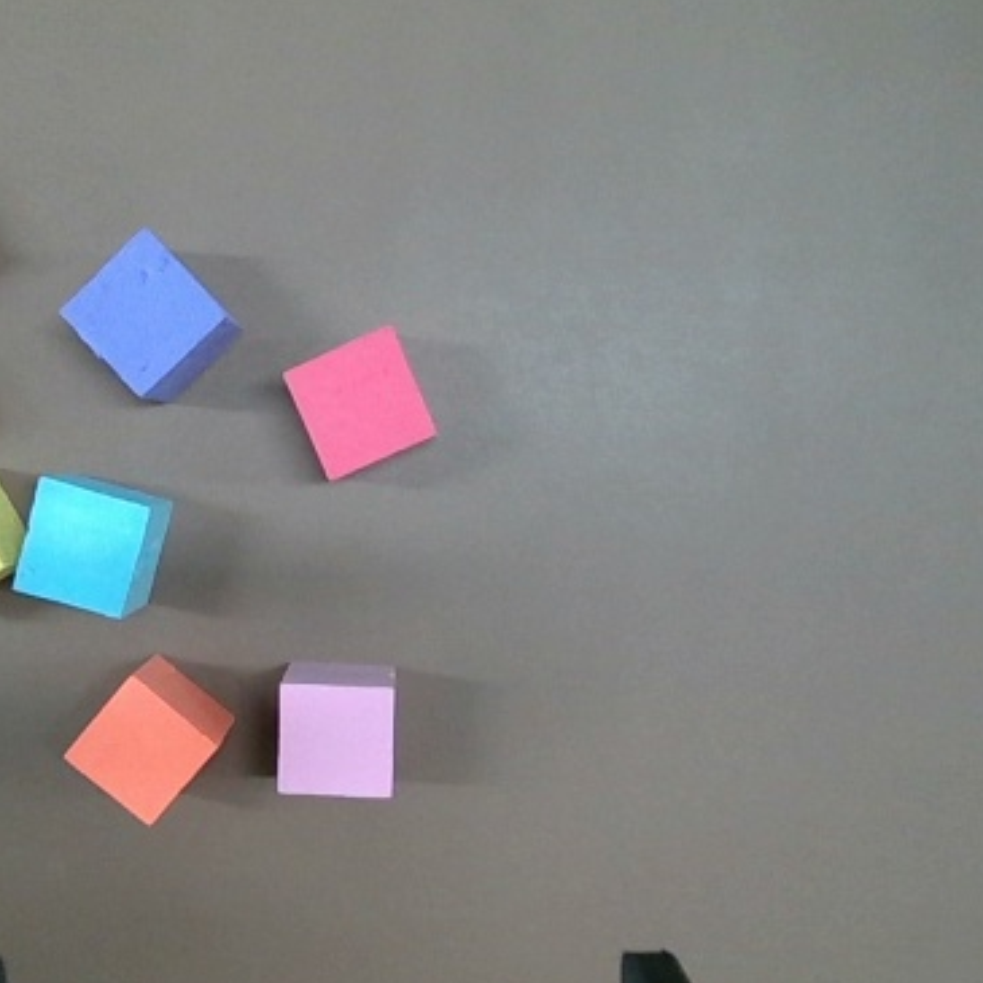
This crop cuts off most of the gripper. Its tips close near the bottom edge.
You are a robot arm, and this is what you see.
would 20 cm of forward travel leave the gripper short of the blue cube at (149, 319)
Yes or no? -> yes
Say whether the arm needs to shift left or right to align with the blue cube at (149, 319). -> left
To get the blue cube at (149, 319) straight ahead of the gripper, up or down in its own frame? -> up
